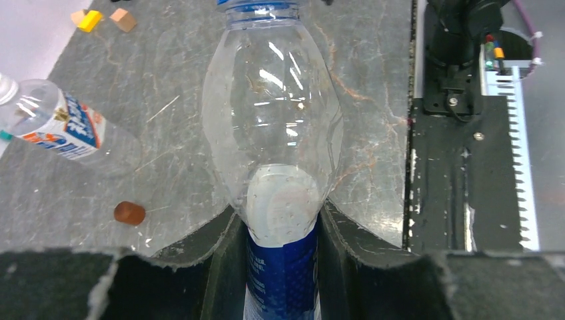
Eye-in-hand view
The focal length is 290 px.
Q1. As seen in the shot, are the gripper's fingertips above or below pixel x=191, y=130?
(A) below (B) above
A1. A

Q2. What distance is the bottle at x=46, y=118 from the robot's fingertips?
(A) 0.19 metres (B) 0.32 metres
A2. B

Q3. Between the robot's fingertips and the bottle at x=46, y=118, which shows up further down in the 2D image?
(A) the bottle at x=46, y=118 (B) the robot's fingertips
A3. B

